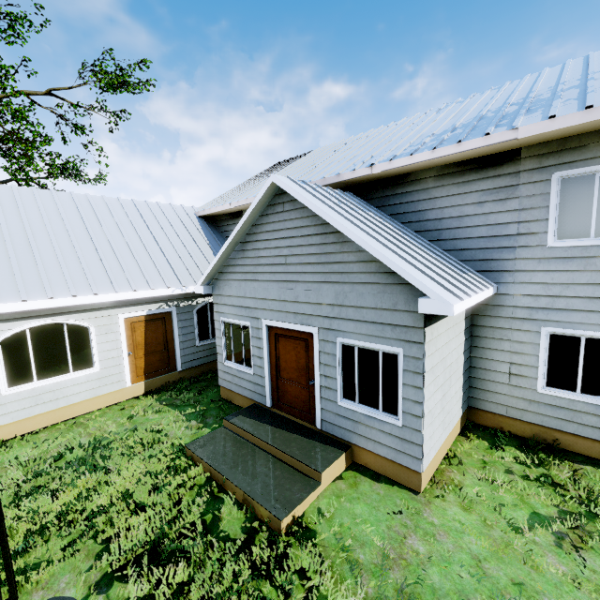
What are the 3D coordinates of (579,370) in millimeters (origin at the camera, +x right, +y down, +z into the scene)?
(5455, 1380, 5848)

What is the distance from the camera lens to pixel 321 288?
19.8 feet

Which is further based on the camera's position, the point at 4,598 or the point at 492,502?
the point at 492,502

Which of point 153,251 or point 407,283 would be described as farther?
point 153,251

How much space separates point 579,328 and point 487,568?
455cm

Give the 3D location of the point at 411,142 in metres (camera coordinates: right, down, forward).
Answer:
(2.92, -4.13, 7.89)

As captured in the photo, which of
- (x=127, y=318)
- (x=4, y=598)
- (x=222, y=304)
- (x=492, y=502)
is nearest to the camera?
(x=4, y=598)

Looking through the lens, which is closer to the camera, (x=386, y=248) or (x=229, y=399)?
(x=386, y=248)

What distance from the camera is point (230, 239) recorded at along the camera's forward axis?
7.36 metres

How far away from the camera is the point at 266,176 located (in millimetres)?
13422

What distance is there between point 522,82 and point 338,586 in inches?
496

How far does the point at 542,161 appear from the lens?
5.82 metres

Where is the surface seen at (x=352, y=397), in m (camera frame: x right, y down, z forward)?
(1.02, 1.91, 5.90)

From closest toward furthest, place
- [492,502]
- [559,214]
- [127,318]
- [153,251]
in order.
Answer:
[492,502] < [559,214] < [127,318] < [153,251]

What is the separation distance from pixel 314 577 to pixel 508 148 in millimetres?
8087

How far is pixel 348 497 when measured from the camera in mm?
5176

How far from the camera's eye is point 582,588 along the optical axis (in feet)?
12.0

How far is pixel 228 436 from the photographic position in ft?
22.5

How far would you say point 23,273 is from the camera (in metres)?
7.42

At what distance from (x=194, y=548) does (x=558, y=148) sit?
9309 mm

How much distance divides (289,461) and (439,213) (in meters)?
6.44

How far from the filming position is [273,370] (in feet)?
24.2

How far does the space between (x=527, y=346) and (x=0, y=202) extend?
14033 mm
